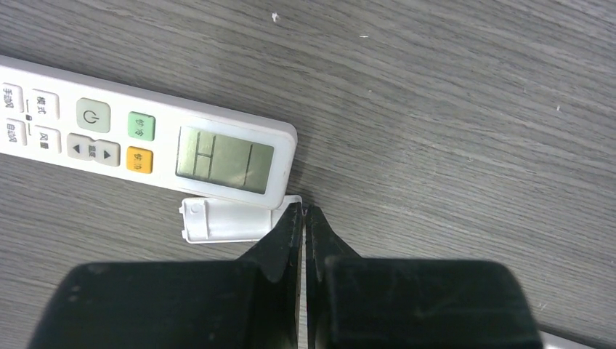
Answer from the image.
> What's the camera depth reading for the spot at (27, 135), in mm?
121 millimetres
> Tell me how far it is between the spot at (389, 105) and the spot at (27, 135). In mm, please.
146 millimetres
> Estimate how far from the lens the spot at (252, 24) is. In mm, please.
125 millimetres
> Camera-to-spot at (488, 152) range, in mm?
145 millimetres
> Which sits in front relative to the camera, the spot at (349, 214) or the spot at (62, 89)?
the spot at (62, 89)
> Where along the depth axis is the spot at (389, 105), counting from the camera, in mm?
137 millimetres
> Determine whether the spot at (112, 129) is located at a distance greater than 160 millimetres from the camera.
nope
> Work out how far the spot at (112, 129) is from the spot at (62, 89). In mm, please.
22 millimetres
